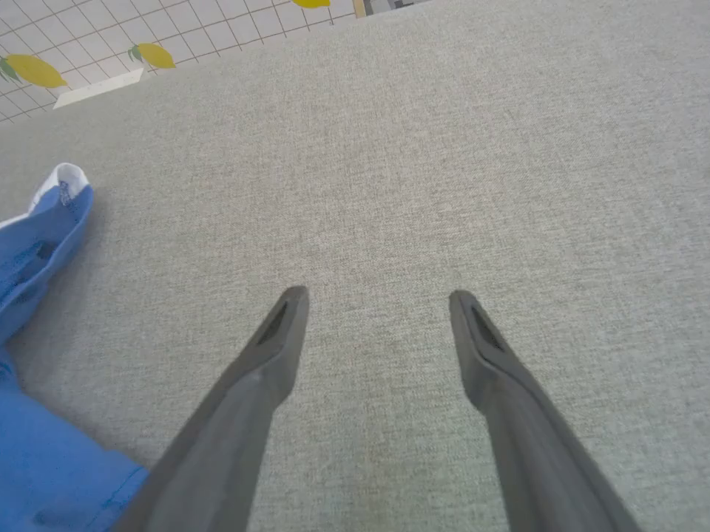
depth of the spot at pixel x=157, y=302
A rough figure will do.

The camera is 17 cm from the spot at pixel x=157, y=302.

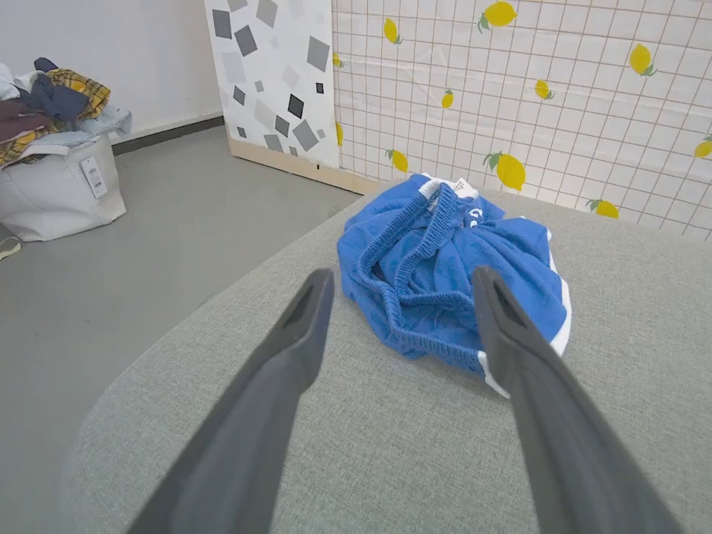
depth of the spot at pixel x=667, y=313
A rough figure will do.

The camera is 27 cm from the spot at pixel x=667, y=313.

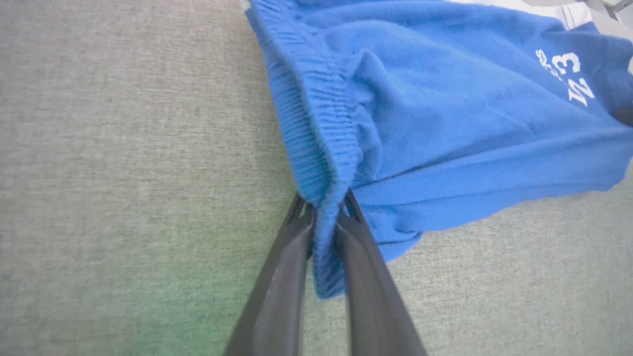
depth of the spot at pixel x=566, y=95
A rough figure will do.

The camera is 17 cm from the spot at pixel x=566, y=95.

